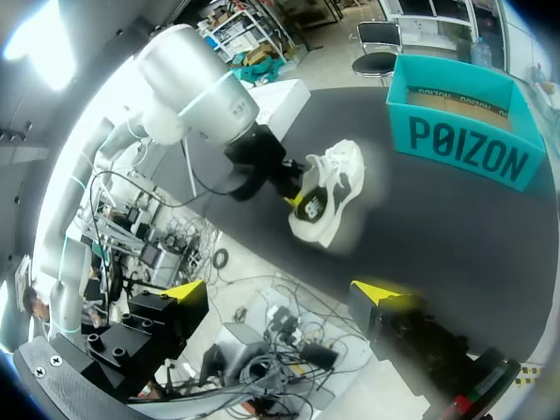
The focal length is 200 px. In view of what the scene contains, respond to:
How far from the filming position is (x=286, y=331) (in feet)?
3.262

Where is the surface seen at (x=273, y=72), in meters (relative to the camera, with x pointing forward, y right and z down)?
(2.872, -0.110, -2.399)

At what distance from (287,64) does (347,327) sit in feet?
12.265

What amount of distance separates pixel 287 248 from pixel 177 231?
2.155 meters

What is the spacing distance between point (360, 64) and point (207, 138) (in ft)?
4.412

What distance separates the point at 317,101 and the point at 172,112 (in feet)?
2.065

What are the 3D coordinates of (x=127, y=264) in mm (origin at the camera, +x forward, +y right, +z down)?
(3215, -3280, 1154)

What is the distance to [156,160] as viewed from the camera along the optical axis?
5.690 ft

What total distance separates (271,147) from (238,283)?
1.415 meters

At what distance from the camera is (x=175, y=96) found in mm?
197

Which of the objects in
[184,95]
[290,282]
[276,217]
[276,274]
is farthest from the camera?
[276,274]

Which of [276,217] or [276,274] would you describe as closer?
[276,217]

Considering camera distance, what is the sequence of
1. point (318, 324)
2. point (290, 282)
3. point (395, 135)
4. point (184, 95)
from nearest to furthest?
point (184, 95), point (395, 135), point (318, 324), point (290, 282)

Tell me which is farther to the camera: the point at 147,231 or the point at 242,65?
the point at 242,65

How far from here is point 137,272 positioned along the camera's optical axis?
2.715m

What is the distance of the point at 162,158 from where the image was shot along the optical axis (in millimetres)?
1617

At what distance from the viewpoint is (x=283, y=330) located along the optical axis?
1.003 meters

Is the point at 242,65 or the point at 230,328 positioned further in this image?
the point at 242,65

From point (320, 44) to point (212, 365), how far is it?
467.5cm

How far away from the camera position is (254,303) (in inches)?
48.92

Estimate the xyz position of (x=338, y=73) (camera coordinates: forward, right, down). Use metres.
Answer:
(2.085, 0.769, -1.799)

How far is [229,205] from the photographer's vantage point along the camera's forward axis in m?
0.703

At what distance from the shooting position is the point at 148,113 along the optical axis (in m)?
0.235
